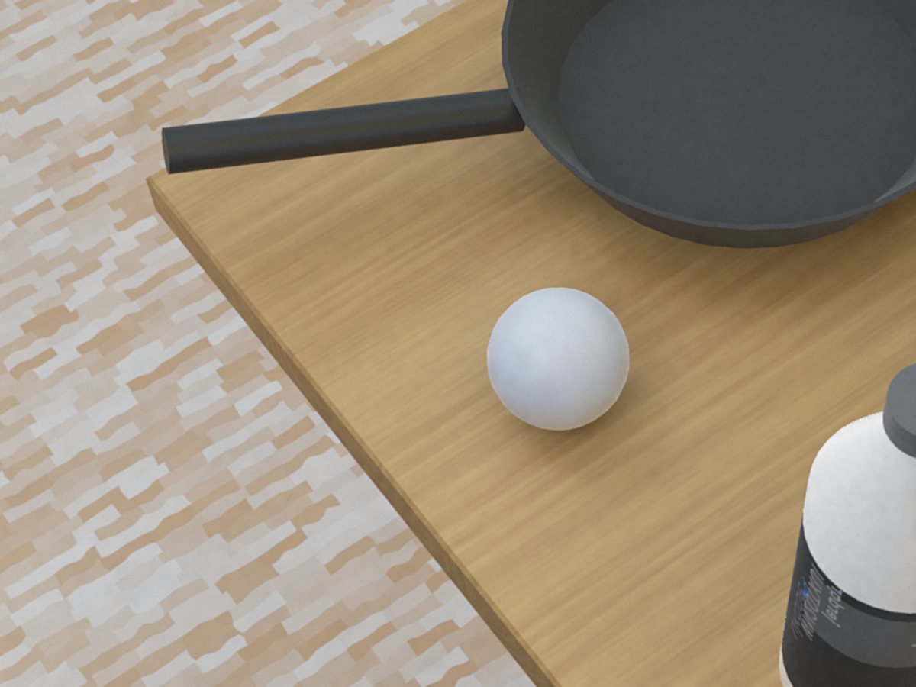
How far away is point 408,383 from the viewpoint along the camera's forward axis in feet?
2.817

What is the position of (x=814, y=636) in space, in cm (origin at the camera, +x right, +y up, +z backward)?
(13.3, -10.9, -69.4)

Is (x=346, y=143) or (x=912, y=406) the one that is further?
(x=346, y=143)

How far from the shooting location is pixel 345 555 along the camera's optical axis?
1.662 meters

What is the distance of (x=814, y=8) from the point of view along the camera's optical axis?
96.9cm

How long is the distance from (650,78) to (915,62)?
13.4 cm

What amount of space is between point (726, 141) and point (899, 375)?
1.107ft

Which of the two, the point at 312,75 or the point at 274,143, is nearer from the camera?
the point at 274,143

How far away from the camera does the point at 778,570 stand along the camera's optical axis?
0.791 meters

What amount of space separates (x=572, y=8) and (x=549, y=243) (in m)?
0.143

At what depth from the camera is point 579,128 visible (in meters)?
0.934

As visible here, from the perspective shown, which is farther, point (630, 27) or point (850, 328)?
point (630, 27)

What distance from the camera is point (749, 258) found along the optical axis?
2.906ft

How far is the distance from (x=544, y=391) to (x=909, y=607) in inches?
8.14

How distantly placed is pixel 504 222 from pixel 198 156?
0.153m

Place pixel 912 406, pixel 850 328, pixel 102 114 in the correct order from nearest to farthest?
pixel 912 406
pixel 850 328
pixel 102 114

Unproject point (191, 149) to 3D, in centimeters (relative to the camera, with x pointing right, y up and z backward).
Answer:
(-12.2, 8.9, -85.6)

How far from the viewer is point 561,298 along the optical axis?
0.805 meters

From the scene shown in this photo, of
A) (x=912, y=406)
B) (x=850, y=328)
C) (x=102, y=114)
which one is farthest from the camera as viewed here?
(x=102, y=114)

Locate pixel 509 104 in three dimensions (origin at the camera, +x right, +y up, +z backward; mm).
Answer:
(25, 114, -893)

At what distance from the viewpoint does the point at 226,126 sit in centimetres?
86.2

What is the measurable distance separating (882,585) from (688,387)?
0.226 meters

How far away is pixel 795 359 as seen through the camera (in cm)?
85.2
